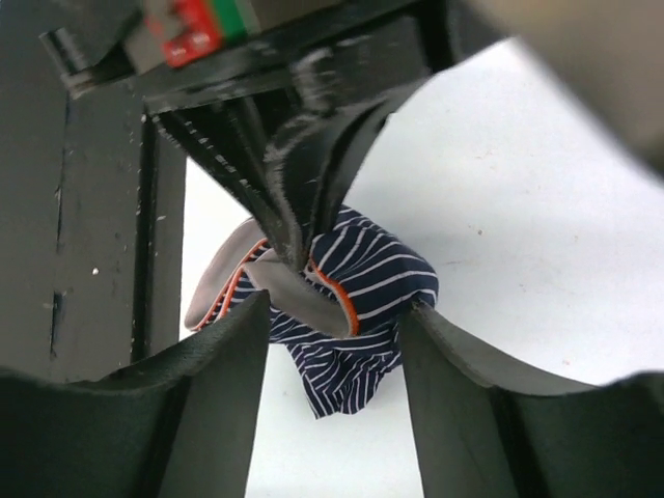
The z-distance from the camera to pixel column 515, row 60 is 0.360 m.
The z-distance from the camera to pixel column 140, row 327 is 0.324 m.
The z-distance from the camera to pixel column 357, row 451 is 0.325 m.
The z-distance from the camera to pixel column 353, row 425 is 0.326 m.
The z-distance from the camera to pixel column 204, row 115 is 0.121 m.
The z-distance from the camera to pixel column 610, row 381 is 0.344 m.
